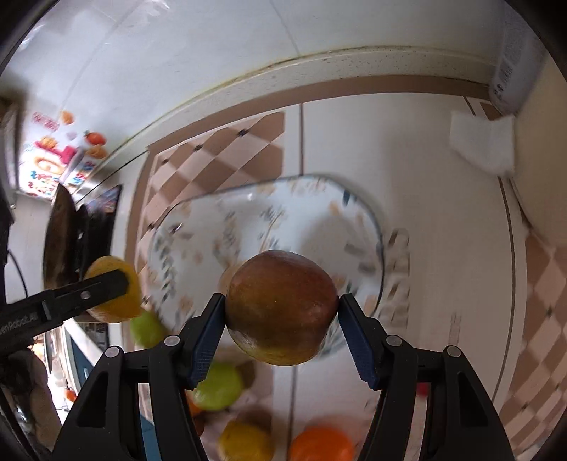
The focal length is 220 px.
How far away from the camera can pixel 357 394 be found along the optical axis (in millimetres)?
160

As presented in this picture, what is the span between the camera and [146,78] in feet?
0.689

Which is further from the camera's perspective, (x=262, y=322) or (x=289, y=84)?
(x=289, y=84)

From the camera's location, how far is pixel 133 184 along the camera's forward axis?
14.78 inches

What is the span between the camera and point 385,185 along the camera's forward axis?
0.616 ft

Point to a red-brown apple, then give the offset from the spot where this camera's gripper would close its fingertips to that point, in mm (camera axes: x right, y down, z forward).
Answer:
(281,307), offset (-1, -9, -41)

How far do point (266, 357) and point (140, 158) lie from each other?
1.603ft

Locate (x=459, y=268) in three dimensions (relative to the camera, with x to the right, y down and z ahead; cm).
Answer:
(15.8, 2.5, 14.7)

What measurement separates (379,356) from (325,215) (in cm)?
14.4

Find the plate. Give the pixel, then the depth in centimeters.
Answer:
(198, 227), 25.3 centimeters

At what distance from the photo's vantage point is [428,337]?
0.147 meters

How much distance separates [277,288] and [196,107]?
330 mm

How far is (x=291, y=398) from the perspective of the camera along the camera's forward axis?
18.2 centimetres

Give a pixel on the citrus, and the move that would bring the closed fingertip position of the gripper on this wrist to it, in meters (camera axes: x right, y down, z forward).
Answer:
(131, 298), offset (-0.114, 0.006, 0.002)

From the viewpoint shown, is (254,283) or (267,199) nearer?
(254,283)

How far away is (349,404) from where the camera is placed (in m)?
0.159

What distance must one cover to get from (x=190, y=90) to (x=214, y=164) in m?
0.137

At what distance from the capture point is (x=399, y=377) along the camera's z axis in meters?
0.051

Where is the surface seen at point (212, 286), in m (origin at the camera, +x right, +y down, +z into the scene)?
(-0.078, 0.051, 0.232)

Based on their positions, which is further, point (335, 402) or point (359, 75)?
point (359, 75)
